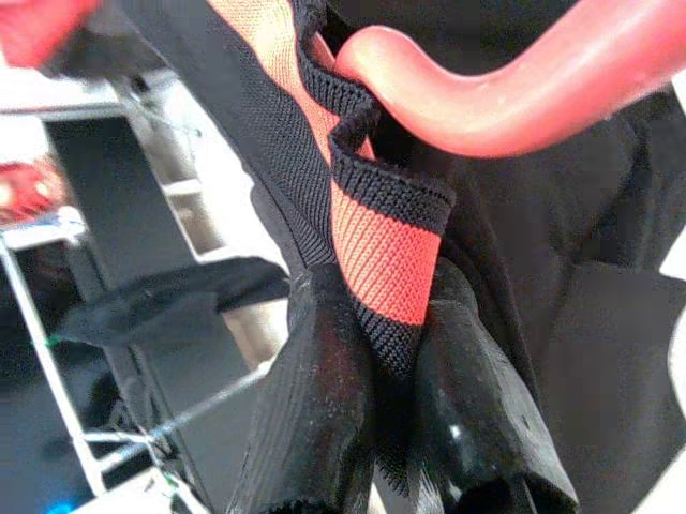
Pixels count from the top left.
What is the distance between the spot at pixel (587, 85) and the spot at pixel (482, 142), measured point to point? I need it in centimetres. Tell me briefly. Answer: Around 1.9 cm.
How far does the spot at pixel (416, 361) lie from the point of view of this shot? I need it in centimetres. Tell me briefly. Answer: 6.4 cm or so.
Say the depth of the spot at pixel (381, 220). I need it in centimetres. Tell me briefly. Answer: Estimated at 6.0 cm.
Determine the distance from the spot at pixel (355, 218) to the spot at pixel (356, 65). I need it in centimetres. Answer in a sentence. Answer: The distance is about 2.4 cm.
